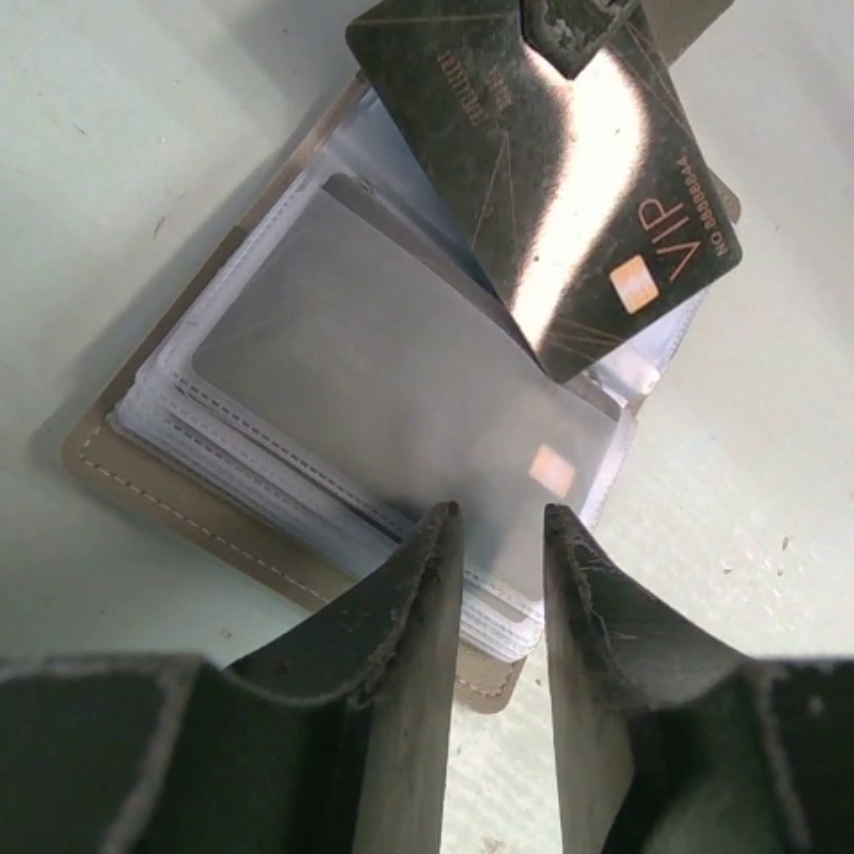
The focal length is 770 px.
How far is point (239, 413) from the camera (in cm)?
13.6
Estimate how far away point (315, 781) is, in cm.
5.2
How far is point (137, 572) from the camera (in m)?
0.141
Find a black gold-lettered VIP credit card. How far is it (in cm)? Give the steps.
Pixel: (563, 164)
Edge pixels: (450, 205), (667, 75)
Size in pixels = sqrt((667 - 450)**2 + (205 - 75)**2) = 253 px
Physical size ~ 5.1 cm
Depth = focal length * physical size / size in pixels = 770 * 5.1 / 253 = 15.5 cm
